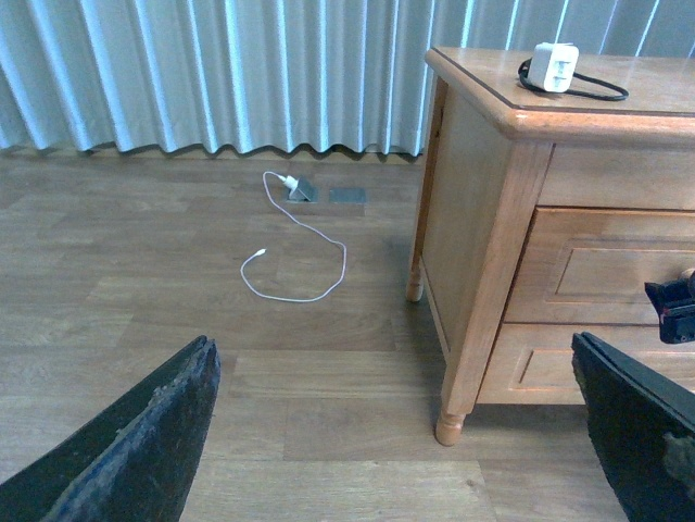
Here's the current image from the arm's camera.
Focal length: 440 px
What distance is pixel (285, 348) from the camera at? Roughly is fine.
Depth: 0.86 m.
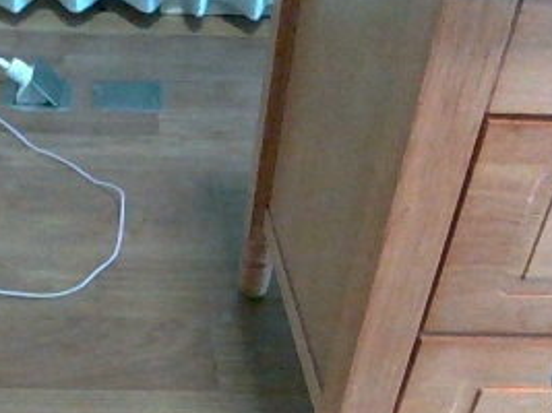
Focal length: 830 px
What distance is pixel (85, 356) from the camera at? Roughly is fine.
Depth: 0.88 m.
